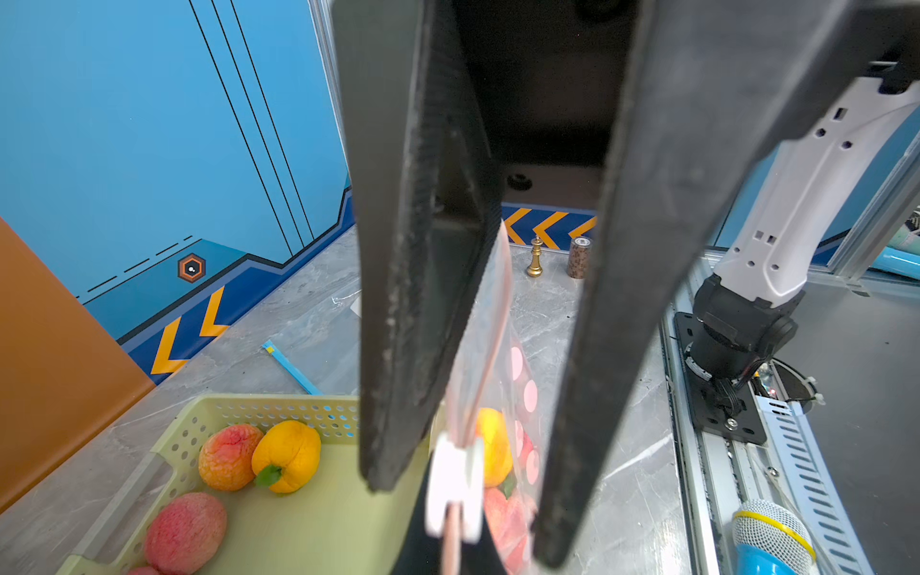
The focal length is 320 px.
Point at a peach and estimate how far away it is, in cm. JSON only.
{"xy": [225, 460], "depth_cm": 34.3}
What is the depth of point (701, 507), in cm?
33.2
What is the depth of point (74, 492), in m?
0.386
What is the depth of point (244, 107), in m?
0.586
